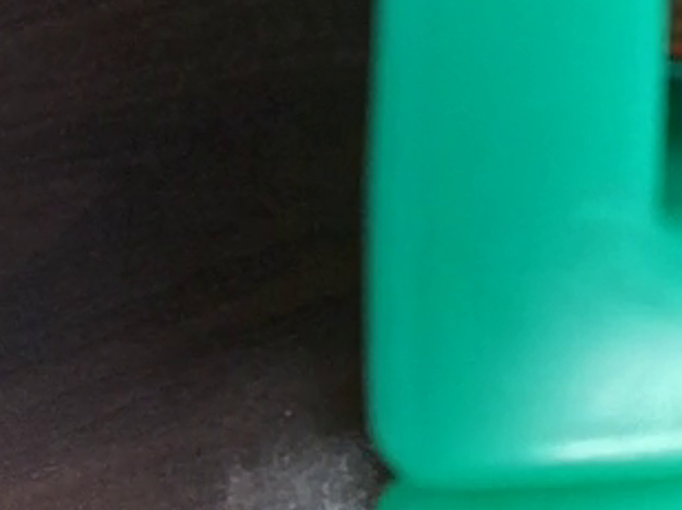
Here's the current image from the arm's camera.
* **the spot at x=678, y=431 vs the spot at x=49, y=378 nearer camera:** spot at x=678, y=431
* **camera depth of the spot at x=533, y=175 (cm):** 4.3
* **the spot at x=140, y=325 ↔ the spot at x=678, y=431 distance (cm):** 13.4
* **the spot at x=140, y=325 depth value (cm):** 16.1
* **distance from camera to the spot at x=341, y=438 (cm):** 16.7
